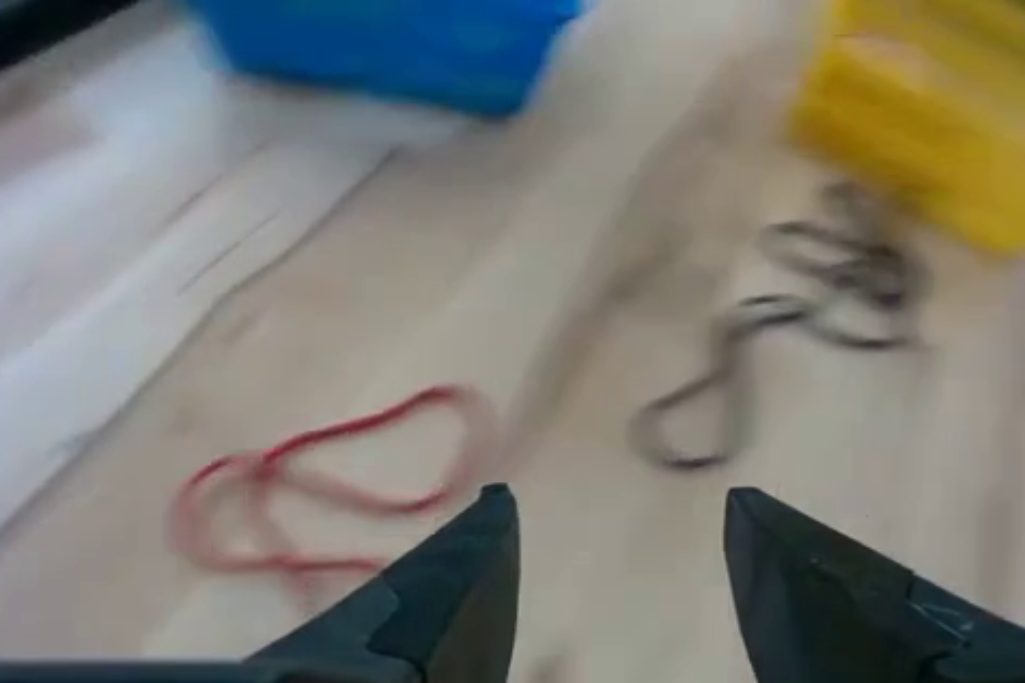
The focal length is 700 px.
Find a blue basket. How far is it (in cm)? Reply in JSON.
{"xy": [453, 52], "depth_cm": 26.8}
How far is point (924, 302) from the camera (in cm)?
29.9
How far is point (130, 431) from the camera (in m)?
0.197
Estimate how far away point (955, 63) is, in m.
0.368
